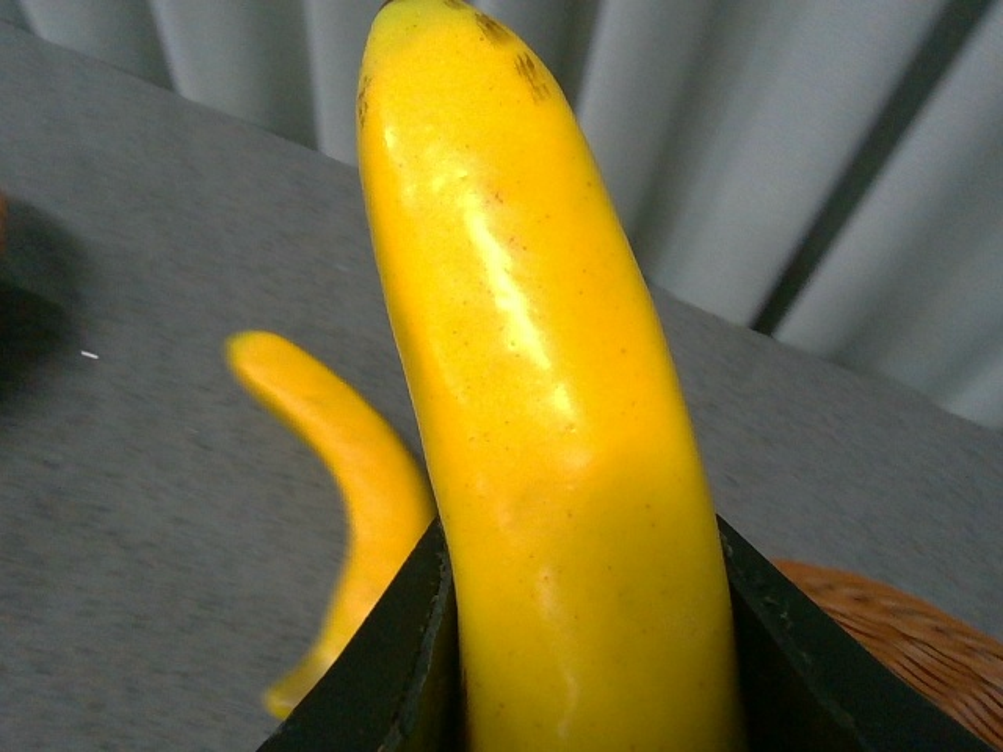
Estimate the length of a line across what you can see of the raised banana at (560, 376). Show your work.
True span ≈ 3.4 cm
Edges: (415, 405), (670, 355)
Span in the image = sqrt((670 - 415)^2 + (405 - 355)^2) = 260 px
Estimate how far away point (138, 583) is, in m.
0.271
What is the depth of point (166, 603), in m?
0.267
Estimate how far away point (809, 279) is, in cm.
40.6
